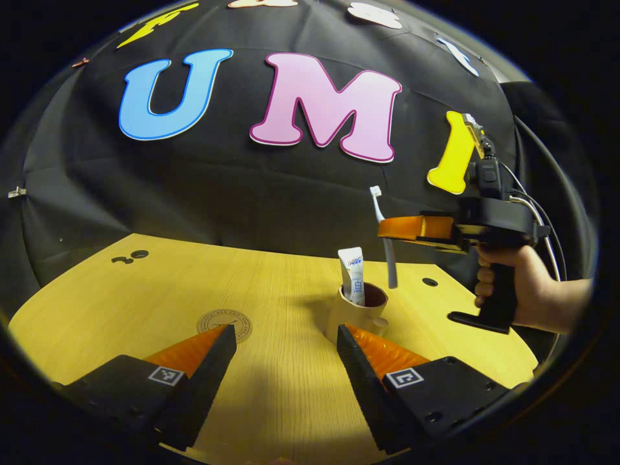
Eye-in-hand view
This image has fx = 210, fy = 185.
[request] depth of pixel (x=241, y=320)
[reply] 31.3 centimeters
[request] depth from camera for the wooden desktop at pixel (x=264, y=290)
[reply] 41.7 centimeters
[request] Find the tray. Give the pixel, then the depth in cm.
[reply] This photo doesn't show any tray.
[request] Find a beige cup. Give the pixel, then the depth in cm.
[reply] (x=353, y=314), 26.4 centimeters
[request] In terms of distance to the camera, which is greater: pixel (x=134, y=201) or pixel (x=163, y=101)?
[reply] pixel (x=134, y=201)
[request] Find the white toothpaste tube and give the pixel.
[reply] (x=352, y=276)
